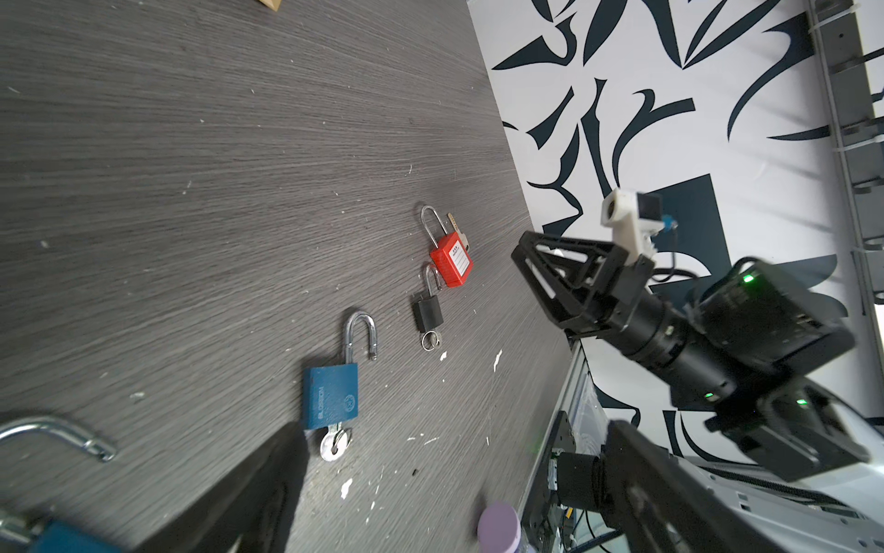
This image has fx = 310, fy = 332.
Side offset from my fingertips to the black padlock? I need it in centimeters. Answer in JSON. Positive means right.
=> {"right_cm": -2.0}
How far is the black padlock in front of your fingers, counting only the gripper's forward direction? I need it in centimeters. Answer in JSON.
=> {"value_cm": 18.8}
